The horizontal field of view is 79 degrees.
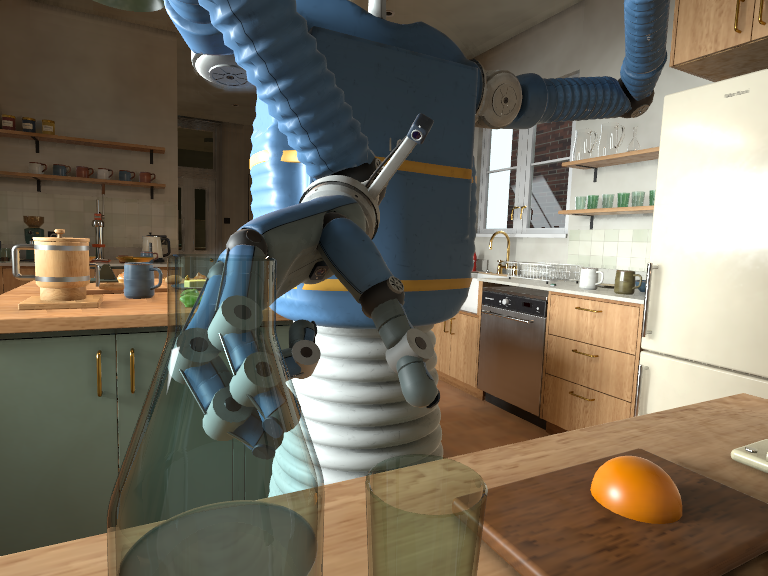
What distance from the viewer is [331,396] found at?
872 millimetres

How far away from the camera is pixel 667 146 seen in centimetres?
207.6

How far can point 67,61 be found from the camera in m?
3.675

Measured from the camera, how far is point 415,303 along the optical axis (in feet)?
2.827

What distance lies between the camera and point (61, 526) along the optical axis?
1344mm

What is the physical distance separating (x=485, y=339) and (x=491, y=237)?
91.1 cm

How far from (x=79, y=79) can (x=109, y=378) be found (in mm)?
3462

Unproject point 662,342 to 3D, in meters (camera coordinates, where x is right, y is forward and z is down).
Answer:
(1.263, 2.109, 0.247)

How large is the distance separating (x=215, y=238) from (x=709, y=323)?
6652 millimetres

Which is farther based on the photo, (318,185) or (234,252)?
(318,185)

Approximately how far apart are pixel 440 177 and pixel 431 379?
2.075ft

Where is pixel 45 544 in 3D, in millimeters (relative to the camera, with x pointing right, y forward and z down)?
(-968, 1331, 734)

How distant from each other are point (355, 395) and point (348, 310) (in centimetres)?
16.8

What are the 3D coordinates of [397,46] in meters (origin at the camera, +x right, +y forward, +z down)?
(0.026, 0.892, -0.463)

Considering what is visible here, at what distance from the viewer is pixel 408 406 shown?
90.8cm

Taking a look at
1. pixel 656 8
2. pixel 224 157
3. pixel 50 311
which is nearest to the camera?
pixel 656 8

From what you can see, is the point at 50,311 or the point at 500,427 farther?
the point at 500,427

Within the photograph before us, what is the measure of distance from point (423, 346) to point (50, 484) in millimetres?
1454

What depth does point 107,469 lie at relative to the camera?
1383 mm

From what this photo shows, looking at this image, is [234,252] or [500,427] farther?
[500,427]

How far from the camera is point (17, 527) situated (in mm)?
1295

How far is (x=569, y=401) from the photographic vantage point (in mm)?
2662

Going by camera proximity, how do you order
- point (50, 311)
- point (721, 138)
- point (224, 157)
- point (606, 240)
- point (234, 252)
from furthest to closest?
point (224, 157), point (606, 240), point (721, 138), point (50, 311), point (234, 252)
